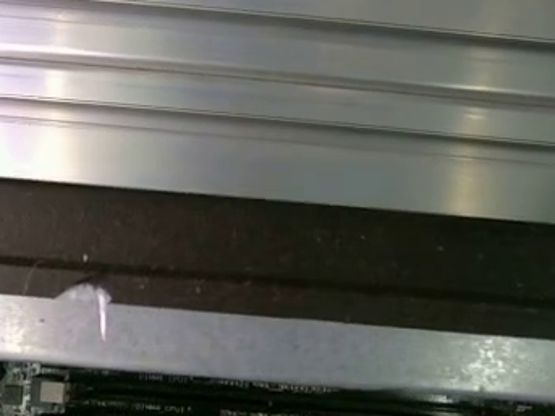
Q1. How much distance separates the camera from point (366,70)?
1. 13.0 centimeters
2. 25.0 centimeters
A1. 2. 25.0 centimeters

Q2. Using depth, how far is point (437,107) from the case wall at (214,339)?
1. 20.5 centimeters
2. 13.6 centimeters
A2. 1. 20.5 centimeters

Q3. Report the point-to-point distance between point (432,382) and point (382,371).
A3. 0.5 centimeters

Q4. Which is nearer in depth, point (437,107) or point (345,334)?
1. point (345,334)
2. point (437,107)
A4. 1. point (345,334)

